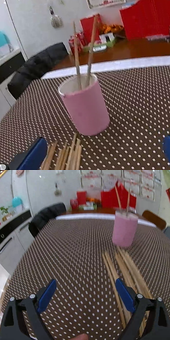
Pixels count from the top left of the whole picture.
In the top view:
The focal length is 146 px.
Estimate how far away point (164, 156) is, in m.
0.220
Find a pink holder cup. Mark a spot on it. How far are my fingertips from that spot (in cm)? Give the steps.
Where the fingertips would meet: at (106, 136), depth ~ 12.9 cm
Pink holder cup: at (86, 108), depth ~ 26.7 cm
Forward = object depth - fingertip depth = 26.7 - 12.9 = 13.8 cm
Right of the fingertips ~ -3.5 cm
Down from the fingertips ~ -1.4 cm
Straight-line distance = sqrt(forward**2 + right**2 + down**2) = sqrt(13.8**2 + (-3.5)**2 + (-1.4)**2) = 14.3 cm
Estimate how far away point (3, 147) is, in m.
0.332
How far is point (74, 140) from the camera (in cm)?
30.5
